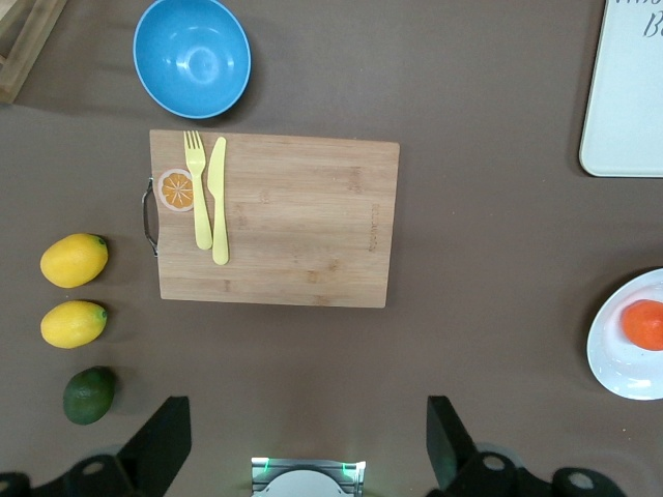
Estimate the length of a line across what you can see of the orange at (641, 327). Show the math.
Actual size ≈ 6.9 cm
Opposite edges: (641, 300), (641, 347)
Size in the image = 347 − 300 = 47 px
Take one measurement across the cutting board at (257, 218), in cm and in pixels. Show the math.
Actual size ≈ 32.6 cm
Opposite edges: (158, 214), (392, 225)
Size in the image = √((392 − 158)² + (225 − 214)²) = 234 px
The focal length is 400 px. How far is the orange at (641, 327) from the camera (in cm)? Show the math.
Depth = focal length × actual size ÷ size in the image = 400 × 6.9 ÷ 47 = 58.7 cm
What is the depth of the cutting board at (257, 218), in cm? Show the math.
Depth = focal length × actual size ÷ size in the image = 400 × 32.6 ÷ 234 = 55.7 cm
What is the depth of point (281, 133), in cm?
54.2
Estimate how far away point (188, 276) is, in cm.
58.1
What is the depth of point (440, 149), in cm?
55.4
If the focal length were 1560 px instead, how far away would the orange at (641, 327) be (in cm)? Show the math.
Depth = focal length × actual size ÷ size in the image = 1560 × 6.9 ÷ 47 = 229.0 cm
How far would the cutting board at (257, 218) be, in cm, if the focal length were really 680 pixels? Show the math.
Depth = focal length × actual size ÷ size in the image = 680 × 32.6 ÷ 234 = 94.7 cm
